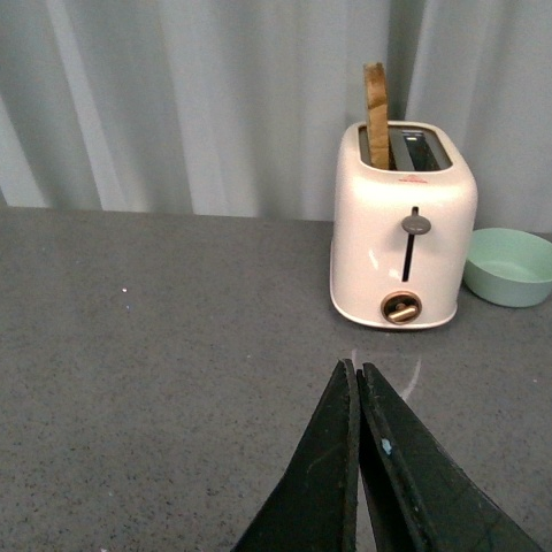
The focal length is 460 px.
measured depth of the cream toaster located at x=405, y=219 (m): 0.382
true width of the cream toaster located at x=405, y=219 (m): 0.129
